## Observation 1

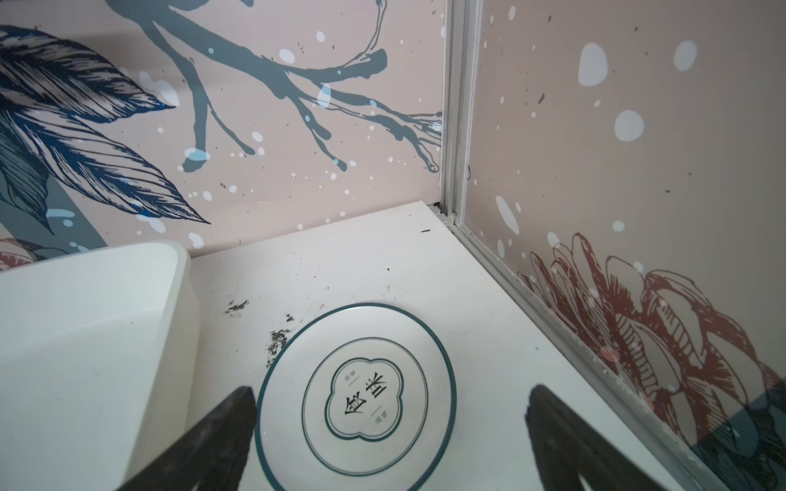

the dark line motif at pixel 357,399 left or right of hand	left
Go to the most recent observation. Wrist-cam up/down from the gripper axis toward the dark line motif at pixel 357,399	down
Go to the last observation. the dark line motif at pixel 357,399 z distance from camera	10.3 inches
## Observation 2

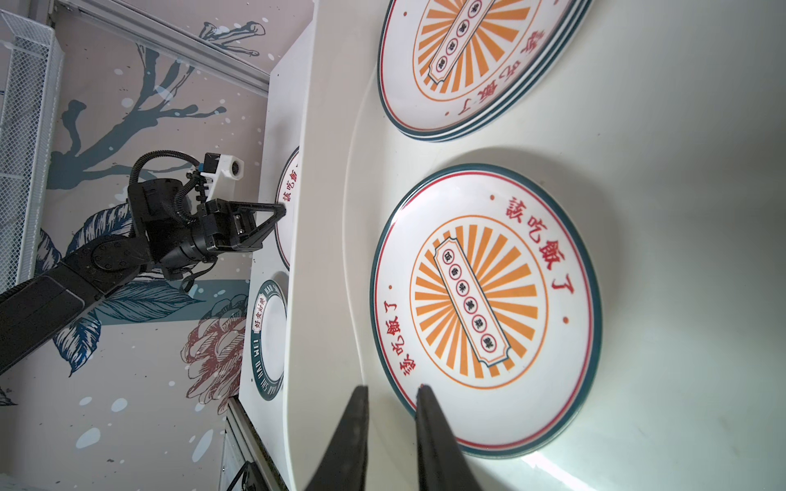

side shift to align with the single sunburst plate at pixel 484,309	right: 2.5 inches
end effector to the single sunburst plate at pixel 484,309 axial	3.3 inches
